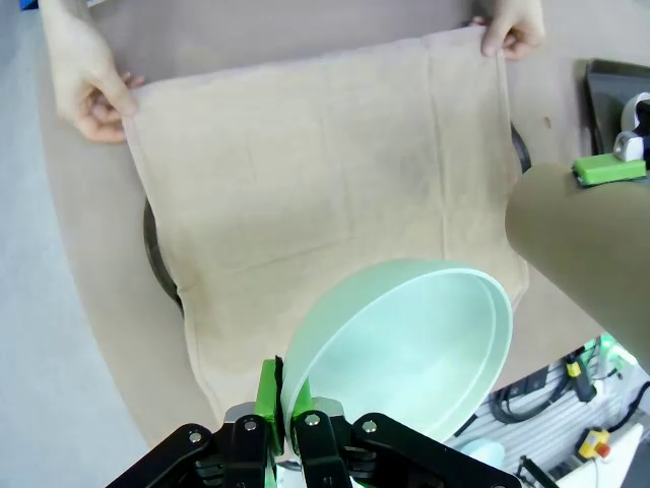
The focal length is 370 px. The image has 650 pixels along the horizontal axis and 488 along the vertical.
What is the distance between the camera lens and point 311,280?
0.38 m

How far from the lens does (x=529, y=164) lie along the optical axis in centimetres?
39.7

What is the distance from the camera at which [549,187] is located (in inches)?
6.69

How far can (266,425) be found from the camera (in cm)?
11.3

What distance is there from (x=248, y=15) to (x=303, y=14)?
0.06m

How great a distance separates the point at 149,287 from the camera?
36.5cm

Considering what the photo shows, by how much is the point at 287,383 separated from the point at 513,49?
447 millimetres

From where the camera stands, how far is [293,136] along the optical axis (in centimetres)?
35.3

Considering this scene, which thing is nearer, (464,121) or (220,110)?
(220,110)

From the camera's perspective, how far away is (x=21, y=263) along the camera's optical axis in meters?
0.52

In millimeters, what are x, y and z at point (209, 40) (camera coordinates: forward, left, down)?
(326, 110, -217)

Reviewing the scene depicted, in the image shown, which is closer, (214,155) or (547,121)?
(214,155)

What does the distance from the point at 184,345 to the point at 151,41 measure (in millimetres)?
331

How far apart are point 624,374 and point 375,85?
0.89 m

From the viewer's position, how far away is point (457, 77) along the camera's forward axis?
0.35 m

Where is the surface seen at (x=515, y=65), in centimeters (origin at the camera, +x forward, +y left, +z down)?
(37.9, -25.3, -23.5)

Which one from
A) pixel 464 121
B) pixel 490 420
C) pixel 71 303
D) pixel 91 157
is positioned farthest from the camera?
pixel 490 420

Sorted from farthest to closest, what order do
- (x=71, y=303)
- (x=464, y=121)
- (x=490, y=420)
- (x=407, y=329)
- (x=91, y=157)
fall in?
(x=490, y=420) → (x=71, y=303) → (x=464, y=121) → (x=91, y=157) → (x=407, y=329)

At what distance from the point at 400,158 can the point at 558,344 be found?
383 mm

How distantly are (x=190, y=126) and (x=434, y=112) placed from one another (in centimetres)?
25.4

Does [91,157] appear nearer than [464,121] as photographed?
Yes

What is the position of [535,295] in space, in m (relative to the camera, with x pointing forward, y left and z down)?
(0.443, -0.301, 0.061)

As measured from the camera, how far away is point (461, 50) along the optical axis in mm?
349
